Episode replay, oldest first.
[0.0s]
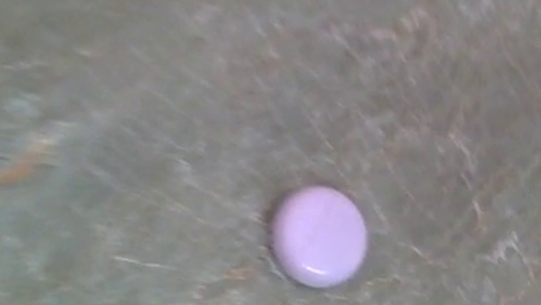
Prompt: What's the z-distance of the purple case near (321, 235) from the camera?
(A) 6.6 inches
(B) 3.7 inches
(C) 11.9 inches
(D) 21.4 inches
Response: (C)

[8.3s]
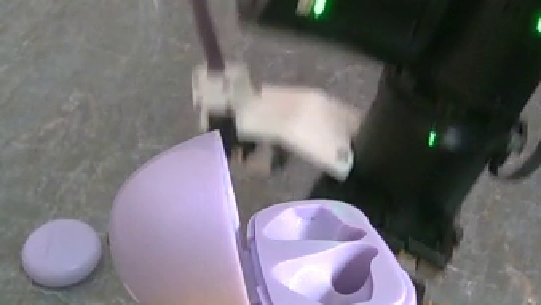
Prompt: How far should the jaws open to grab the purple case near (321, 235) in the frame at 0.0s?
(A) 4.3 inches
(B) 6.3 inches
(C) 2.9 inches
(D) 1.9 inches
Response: (D)

